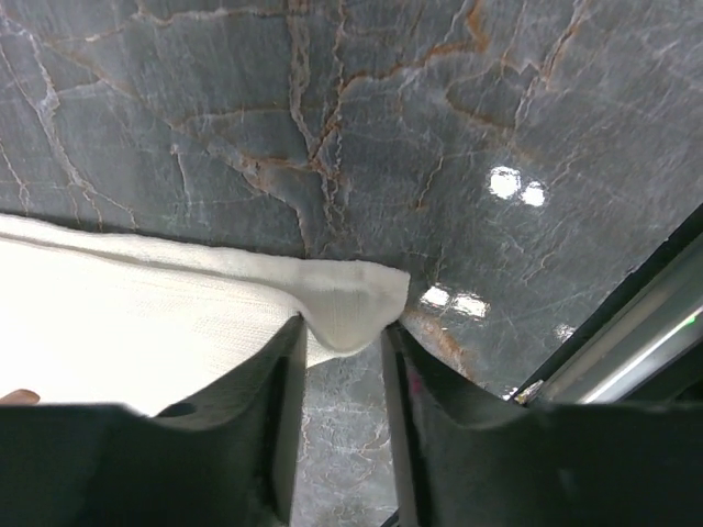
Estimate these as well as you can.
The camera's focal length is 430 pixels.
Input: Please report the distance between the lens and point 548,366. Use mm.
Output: 165 millimetres
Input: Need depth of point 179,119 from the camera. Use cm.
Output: 11.3 centimetres
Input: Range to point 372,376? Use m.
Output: 0.172 metres
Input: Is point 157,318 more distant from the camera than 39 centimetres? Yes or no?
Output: No
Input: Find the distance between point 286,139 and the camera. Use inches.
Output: 4.4 inches
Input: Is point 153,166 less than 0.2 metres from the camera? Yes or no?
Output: Yes
